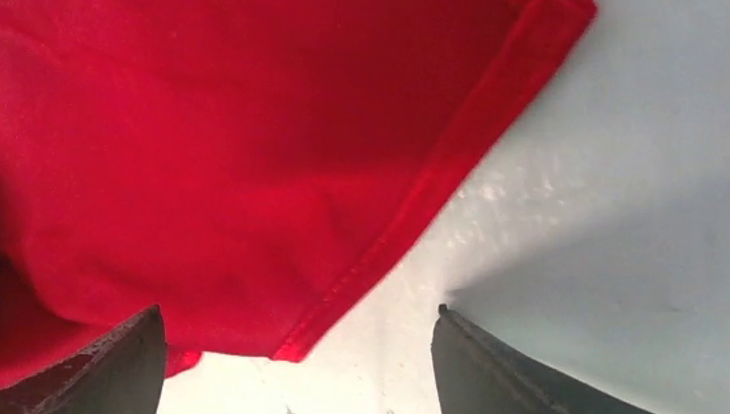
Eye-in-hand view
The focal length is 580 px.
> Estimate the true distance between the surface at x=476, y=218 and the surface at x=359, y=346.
Looks like 6.8 centimetres.
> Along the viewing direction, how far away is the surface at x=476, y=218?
Approximately 12.9 centimetres.
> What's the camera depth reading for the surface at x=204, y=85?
14.5 centimetres, roughly.
